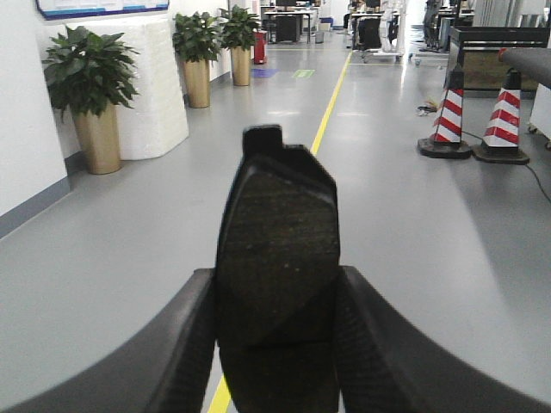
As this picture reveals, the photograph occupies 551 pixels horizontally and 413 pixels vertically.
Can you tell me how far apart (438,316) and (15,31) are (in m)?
2.479

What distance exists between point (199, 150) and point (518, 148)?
2.417m

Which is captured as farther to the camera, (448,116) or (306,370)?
(448,116)

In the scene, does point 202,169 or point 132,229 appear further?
point 202,169

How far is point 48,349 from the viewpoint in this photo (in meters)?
1.509

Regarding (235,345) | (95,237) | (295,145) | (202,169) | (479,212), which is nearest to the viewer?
(235,345)

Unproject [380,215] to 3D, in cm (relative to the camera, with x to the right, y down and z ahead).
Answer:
(59.9, 12.6, 239.5)

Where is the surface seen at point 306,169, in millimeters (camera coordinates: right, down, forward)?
(9, -7, 121)

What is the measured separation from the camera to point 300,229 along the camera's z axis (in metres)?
0.116

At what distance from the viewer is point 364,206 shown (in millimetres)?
2497

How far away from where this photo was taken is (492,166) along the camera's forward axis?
120.31 inches

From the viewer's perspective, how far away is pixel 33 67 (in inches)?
93.85

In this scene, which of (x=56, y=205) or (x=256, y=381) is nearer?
(x=256, y=381)

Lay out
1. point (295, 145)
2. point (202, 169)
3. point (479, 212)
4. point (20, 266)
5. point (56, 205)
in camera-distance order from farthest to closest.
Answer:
1. point (202, 169)
2. point (56, 205)
3. point (479, 212)
4. point (20, 266)
5. point (295, 145)

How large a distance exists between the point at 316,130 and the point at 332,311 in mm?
3864

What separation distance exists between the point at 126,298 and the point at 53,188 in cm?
121.0

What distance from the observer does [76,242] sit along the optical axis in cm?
217.8

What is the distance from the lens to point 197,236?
86.82 inches

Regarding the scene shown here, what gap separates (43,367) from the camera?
1432 millimetres

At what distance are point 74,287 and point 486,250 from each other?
1899 millimetres

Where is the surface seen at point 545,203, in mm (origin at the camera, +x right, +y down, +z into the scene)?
(1587, 61, 2511)

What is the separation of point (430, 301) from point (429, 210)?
2.771ft

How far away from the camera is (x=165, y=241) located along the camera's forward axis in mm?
2167
